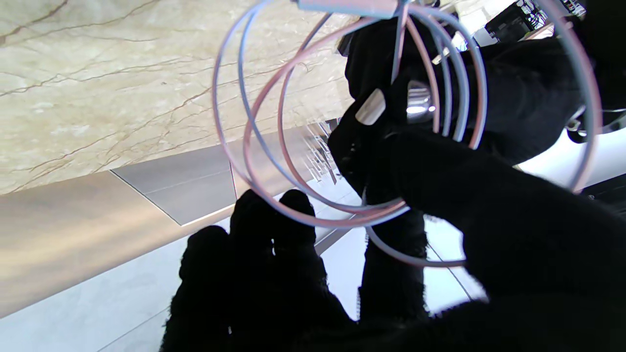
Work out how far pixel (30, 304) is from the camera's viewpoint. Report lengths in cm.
Estimated at 30 cm.
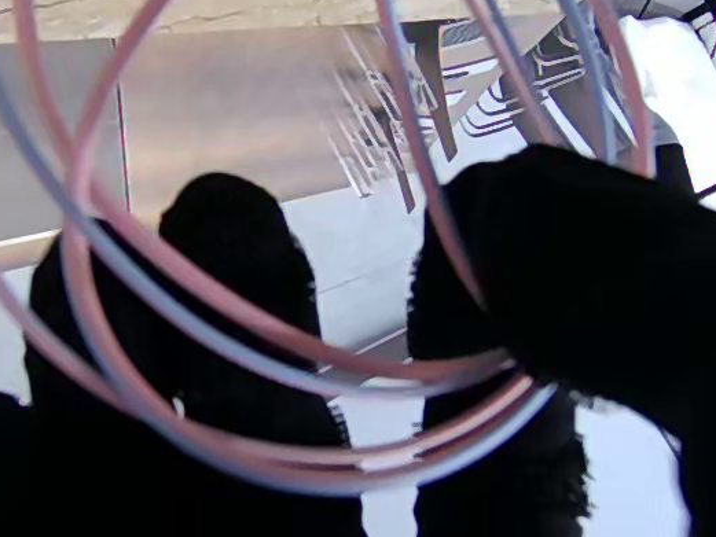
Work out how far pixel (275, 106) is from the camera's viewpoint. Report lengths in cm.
Estimated at 68 cm.
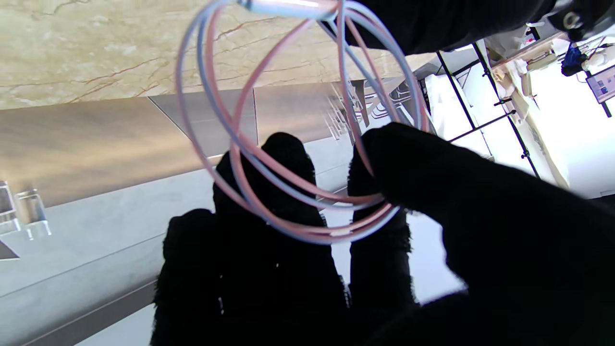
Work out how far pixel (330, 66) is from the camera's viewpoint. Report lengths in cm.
Estimated at 58 cm.
